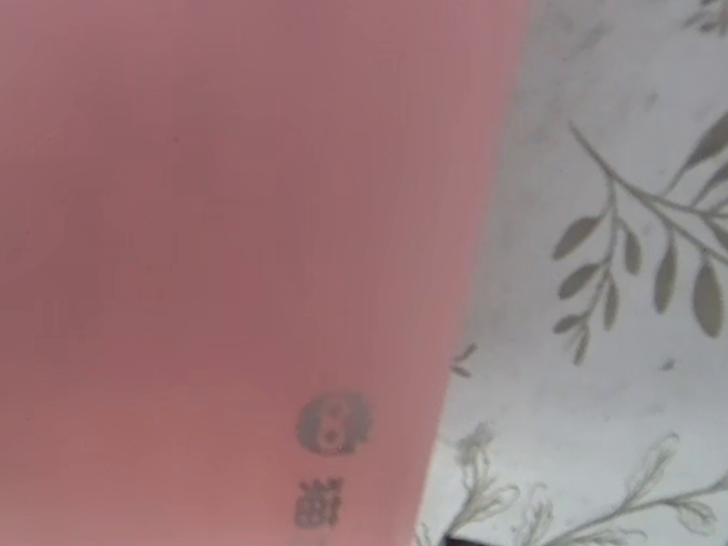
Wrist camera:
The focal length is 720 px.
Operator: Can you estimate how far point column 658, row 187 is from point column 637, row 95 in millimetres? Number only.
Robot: 16
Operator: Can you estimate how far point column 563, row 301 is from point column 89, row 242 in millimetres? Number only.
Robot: 85
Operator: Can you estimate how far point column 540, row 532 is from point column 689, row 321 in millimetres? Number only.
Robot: 44
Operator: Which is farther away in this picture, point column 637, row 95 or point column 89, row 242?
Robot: point column 637, row 95
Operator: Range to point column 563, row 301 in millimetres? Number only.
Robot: 143
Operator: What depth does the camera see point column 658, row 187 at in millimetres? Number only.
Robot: 143
